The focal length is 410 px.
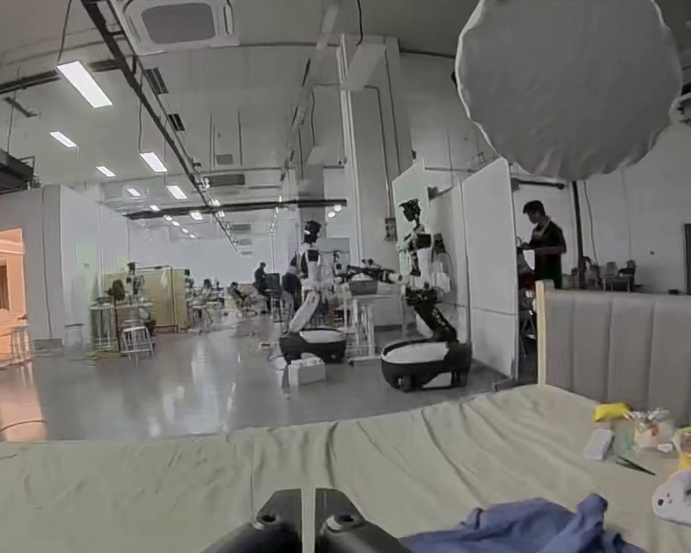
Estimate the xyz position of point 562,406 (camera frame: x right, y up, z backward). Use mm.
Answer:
(697, -392, -1143)

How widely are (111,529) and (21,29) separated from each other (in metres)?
6.923

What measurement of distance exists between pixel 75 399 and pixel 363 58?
190.66 inches

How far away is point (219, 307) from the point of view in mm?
7156

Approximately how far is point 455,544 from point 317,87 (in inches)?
307.58

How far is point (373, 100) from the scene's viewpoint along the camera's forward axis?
6.521 meters

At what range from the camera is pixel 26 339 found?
17.536 ft

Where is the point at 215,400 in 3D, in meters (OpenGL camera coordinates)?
(-1.089, -1.042, -3.223)

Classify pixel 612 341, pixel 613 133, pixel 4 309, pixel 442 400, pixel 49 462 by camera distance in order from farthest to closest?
pixel 4 309 → pixel 442 400 → pixel 613 133 → pixel 612 341 → pixel 49 462

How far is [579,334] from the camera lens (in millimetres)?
1208

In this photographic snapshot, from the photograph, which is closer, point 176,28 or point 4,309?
point 176,28

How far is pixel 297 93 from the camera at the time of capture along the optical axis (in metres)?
7.478

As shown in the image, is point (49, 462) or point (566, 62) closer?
point (49, 462)

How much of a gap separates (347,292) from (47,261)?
5294mm

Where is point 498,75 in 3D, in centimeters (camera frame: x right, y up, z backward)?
(53.6, 70.0, -126.7)

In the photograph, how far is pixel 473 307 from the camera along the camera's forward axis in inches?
147.53

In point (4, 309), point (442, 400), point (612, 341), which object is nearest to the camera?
point (612, 341)

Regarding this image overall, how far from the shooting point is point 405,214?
3.272 m

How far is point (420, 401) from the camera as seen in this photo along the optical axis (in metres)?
2.853

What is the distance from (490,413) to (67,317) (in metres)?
6.836

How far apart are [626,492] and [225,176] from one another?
8146mm

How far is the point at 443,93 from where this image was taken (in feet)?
23.534

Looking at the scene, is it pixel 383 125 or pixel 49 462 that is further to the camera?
pixel 383 125
